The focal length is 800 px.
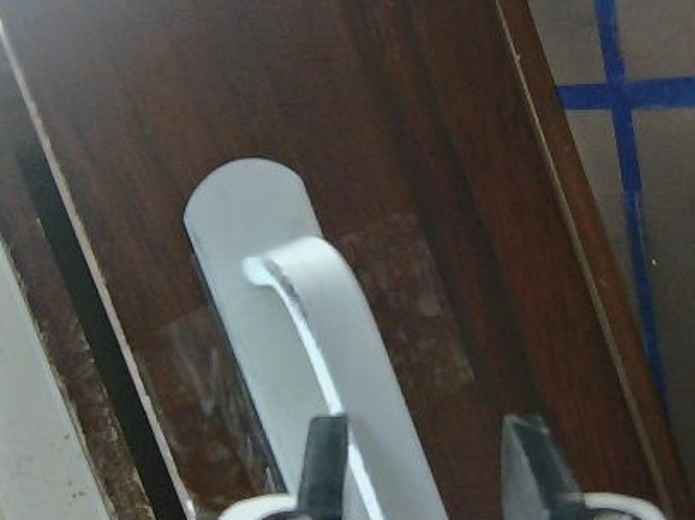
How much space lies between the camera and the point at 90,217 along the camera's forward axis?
7.36 inches

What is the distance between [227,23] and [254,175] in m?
0.043

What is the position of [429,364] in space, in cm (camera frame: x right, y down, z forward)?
(2.5, 3.1, 24.1)

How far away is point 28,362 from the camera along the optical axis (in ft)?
0.808

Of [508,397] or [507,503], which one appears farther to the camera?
[508,397]

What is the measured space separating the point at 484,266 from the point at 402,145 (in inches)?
2.12

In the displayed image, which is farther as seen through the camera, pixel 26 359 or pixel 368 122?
pixel 26 359

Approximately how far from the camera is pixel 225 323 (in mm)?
186

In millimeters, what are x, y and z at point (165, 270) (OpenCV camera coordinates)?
(-43, 2, 191)

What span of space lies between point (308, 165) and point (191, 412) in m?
0.070

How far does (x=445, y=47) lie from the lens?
29.2 cm

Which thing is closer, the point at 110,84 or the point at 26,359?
the point at 110,84

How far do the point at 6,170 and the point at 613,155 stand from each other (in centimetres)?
20.5

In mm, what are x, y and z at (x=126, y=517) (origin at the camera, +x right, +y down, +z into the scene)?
(-68, 79, 249)

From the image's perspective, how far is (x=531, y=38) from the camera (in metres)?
0.301

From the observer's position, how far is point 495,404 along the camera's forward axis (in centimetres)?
29.2

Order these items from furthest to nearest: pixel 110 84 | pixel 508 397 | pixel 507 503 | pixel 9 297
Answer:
pixel 508 397, pixel 9 297, pixel 110 84, pixel 507 503

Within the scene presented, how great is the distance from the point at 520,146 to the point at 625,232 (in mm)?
51

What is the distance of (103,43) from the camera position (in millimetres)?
190

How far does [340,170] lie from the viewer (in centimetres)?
21.8

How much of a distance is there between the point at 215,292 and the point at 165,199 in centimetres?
2.6

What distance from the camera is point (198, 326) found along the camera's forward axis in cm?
19.0

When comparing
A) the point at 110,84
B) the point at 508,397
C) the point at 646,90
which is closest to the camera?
the point at 110,84
